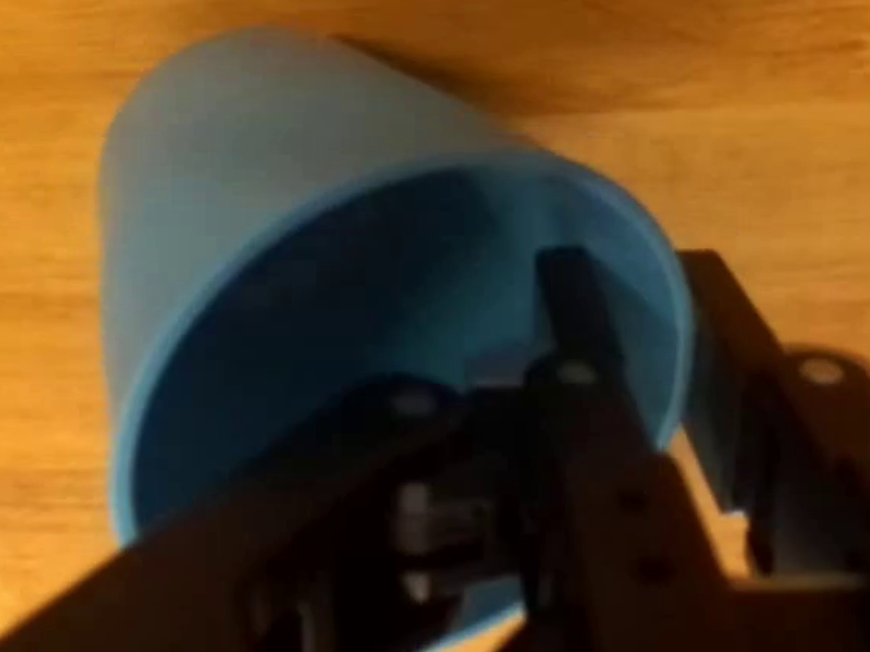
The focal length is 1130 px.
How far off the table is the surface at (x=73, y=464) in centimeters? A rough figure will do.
roughly 0 cm
